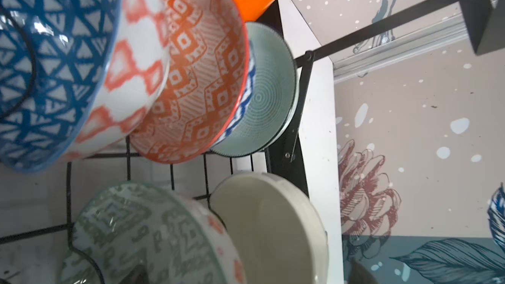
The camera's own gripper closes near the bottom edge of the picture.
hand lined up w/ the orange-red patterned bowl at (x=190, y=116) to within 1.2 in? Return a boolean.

False

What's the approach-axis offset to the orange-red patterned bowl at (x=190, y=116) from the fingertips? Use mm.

135 mm.

